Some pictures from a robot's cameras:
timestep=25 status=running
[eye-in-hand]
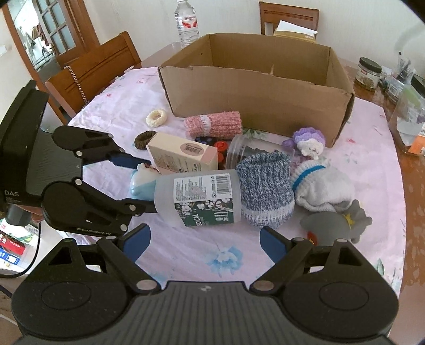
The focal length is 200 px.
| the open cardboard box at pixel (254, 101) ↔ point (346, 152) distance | 17 centimetres |
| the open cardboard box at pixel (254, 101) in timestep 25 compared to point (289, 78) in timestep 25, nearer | The open cardboard box at pixel (254, 101) in timestep 25 |
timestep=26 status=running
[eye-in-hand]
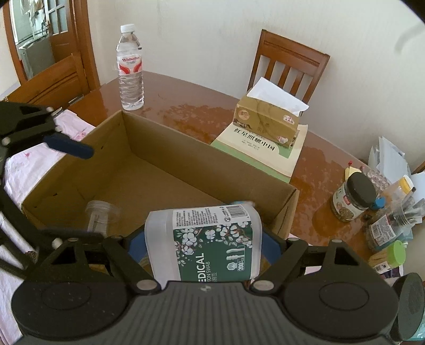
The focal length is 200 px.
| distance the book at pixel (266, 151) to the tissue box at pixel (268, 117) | 7 centimetres |
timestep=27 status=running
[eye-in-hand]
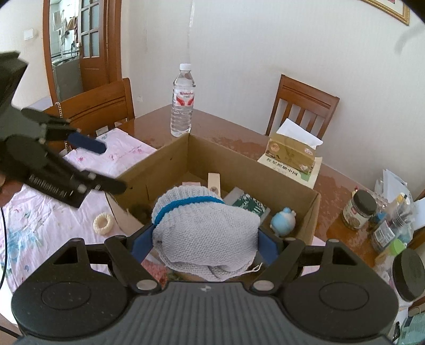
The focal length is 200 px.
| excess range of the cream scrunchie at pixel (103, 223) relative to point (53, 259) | 28 centimetres |
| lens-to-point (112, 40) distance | 148 centimetres |
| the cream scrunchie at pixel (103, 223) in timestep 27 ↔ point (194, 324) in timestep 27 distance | 36 centimetres |
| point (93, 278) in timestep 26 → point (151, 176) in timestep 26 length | 30 centimetres |
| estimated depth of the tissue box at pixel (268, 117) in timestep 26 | 36 centimetres |
